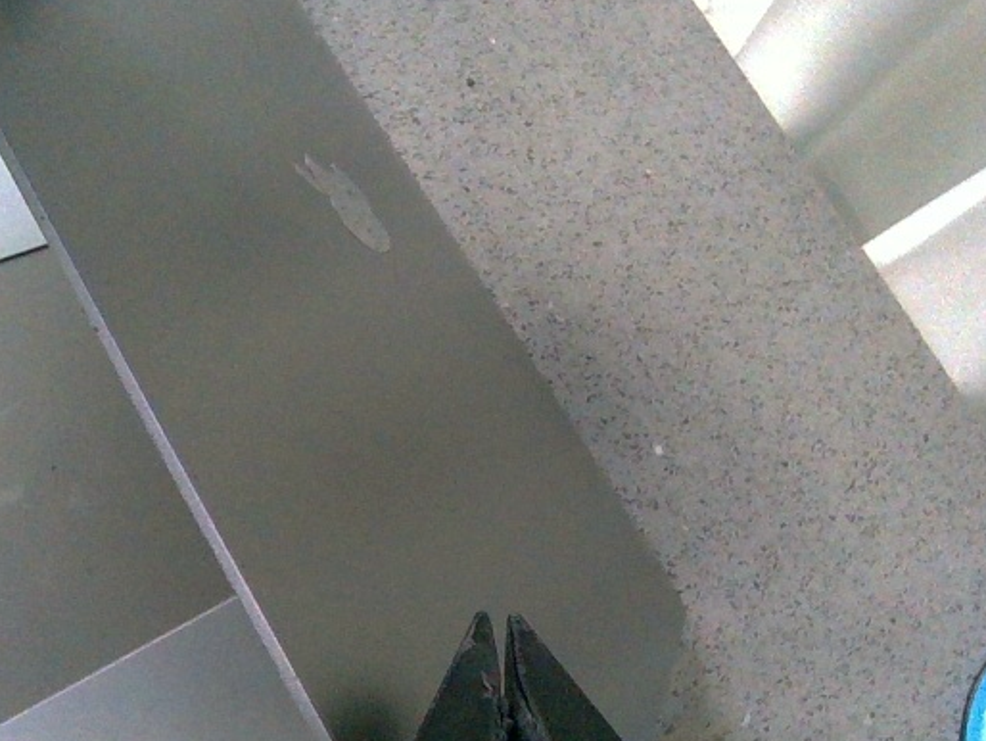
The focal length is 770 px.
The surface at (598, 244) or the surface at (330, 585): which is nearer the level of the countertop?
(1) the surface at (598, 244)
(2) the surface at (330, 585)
1
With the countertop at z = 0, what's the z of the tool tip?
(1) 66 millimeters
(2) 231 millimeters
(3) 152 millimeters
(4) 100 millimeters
3
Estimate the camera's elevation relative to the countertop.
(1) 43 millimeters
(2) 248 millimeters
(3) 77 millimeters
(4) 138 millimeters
2
